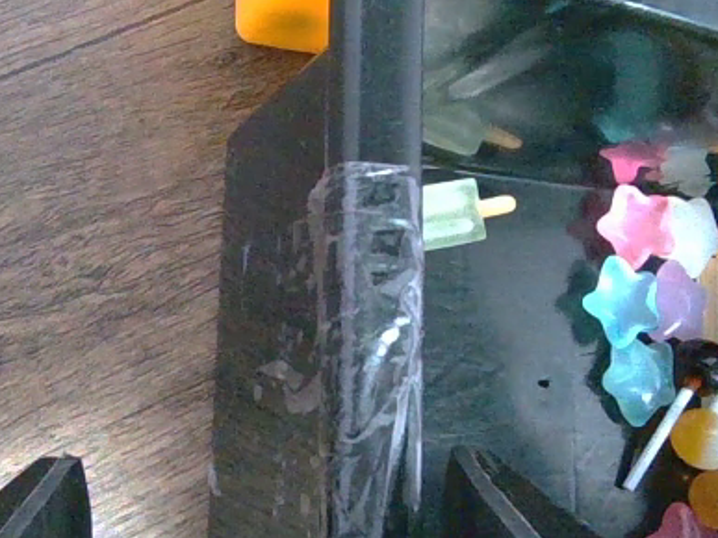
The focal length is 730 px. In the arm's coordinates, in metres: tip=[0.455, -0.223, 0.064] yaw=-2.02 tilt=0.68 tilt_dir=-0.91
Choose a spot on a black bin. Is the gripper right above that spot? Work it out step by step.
Black bin: at (583, 41)
Spot straight below the gripper: (268, 497)
Offset right in the image ~ 0.040 m
Offset up in the image ~ 0.062 m
Image right, in the arm's axes = (cos(yaw), sin(yaw)) = (cos(-2.02), sin(-2.02)) = (-0.434, -0.901)
Image up, in the arm's axes = (-sin(yaw), cos(yaw)) = (0.901, -0.434)
Move = offset right * image right + offset up * image up = 0.040 * (-0.434, -0.901) + 0.062 * (0.901, -0.434) = (0.039, -0.063) m
Goal = tip + move = (0.455, -0.223) + (0.039, -0.063) = (0.494, -0.286) m
Length of the move = sqrt(0.039**2 + (-0.063)**2) = 0.074 m
Lined up (within 0.02 m)? 0.074 >= 0.02, so no
